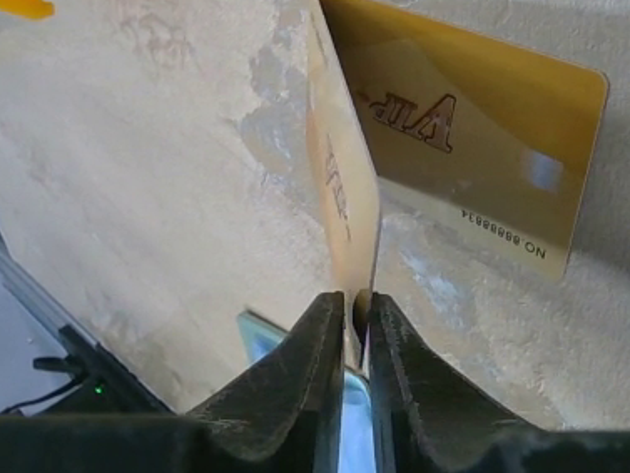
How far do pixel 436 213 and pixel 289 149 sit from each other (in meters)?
0.061

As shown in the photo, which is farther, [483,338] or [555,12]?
[483,338]

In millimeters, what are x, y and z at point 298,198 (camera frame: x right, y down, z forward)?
(-5, -13, 223)

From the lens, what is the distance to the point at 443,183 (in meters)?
0.167

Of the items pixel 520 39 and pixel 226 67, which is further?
pixel 226 67

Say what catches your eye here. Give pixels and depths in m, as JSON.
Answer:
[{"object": "orange-gold credit card", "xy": [343, 149], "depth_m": 0.152}]

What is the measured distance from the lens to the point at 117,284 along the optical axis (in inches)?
17.36

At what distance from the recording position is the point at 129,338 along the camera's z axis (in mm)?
483

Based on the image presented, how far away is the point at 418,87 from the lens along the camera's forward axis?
15.9 cm

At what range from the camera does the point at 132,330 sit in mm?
464

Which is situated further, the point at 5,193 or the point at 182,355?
the point at 5,193

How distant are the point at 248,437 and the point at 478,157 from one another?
10.3cm

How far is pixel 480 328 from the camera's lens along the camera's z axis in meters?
0.182

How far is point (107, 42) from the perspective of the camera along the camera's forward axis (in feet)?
0.921

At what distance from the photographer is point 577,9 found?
119mm

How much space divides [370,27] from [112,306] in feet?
1.194

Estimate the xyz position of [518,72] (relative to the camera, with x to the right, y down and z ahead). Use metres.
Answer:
(0.043, -0.034, 0.135)

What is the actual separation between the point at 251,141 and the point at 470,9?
0.357ft
